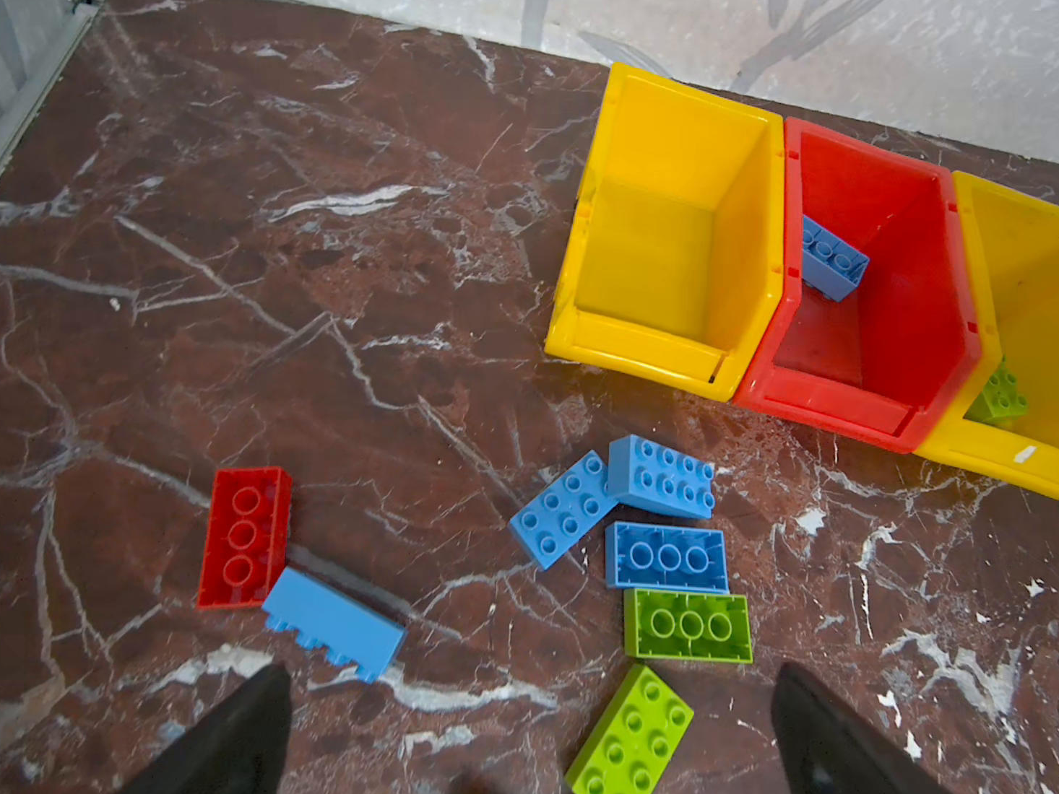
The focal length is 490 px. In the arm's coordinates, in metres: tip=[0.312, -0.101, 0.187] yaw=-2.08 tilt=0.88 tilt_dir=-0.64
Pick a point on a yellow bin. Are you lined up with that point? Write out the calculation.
Yellow bin: pixel (670, 289)
Spot straight below the gripper: (472, 664)
Error right in the picture ~ 0.135 m
Error up in the picture ~ 0.231 m
Picture right, in the arm's axes = (cos(yaw), sin(yaw)) = (cos(-2.08), sin(-2.08)) = (-0.487, -0.873)
Picture up, in the arm's axes = (-sin(yaw), cos(yaw)) = (0.873, -0.487)
Move = error right * picture right + error up * picture up = 0.135 * (-0.487, -0.873) + 0.231 * (0.873, -0.487) = (0.136, -0.230) m
New position = tip + move = (0.312, -0.101) + (0.136, -0.230) = (0.448, -0.331) m
Length of the move = sqrt(0.136**2 + (-0.230)**2) = 0.267 m
Lined up (within 0.02 m)? 0.267 >= 0.02, so no
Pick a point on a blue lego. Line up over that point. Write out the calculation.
Blue lego: pixel (303, 608)
Spot straight below the gripper: (472, 664)
Error right in the picture ~ -0.080 m
Error up in the picture ~ 0.025 m
Picture right, in the arm's axes = (cos(yaw), sin(yaw)) = (cos(-2.08), sin(-2.08)) = (-0.487, -0.873)
Picture up, in the arm's axes = (-sin(yaw), cos(yaw)) = (0.873, -0.487)
Move = error right * picture right + error up * picture up = -0.080 * (-0.487, -0.873) + 0.025 * (0.873, -0.487) = (0.061, 0.058) m
New position = tip + move = (0.312, -0.101) + (0.061, 0.058) = (0.373, -0.043) m
Length of the move = sqrt(0.061**2 + 0.058**2) = 0.084 m
Lined up already (within 0.02 m)? 0.084 >= 0.02, so no
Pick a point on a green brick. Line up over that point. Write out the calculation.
Green brick: pixel (630, 746)
Spot straight below the gripper: (472, 664)
Error right in the picture ~ 0.078 m
Error up in the picture ~ -0.035 m
Picture right, in the arm's axes = (cos(yaw), sin(yaw)) = (cos(-2.08), sin(-2.08)) = (-0.487, -0.873)
Picture up, in the arm's axes = (-sin(yaw), cos(yaw)) = (0.873, -0.487)
Move = error right * picture right + error up * picture up = 0.078 * (-0.487, -0.873) + (-0.035) * (0.873, -0.487) = (-0.069, -0.051) m
New position = tip + move = (0.312, -0.101) + (-0.069, -0.051) = (0.243, -0.152) m
Length of the move = sqrt((-0.069)**2 + (-0.051)**2) = 0.086 m
Lined up already (within 0.02 m)? 0.086 >= 0.02, so no
